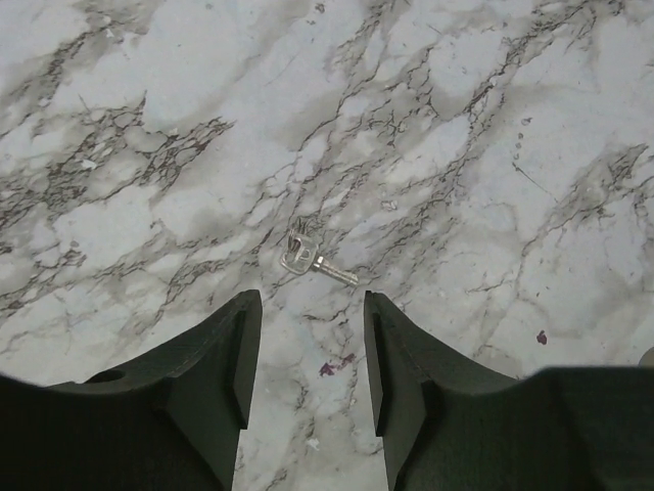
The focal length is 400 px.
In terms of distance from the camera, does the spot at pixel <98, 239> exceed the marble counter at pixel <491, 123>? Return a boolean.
false

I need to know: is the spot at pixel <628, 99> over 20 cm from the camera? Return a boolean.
true

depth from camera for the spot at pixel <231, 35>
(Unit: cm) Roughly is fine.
27 cm

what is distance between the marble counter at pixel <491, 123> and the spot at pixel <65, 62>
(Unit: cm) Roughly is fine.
29 cm

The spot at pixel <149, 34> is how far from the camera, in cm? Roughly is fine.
26 cm

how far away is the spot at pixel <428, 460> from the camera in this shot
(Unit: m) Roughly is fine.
0.06 m

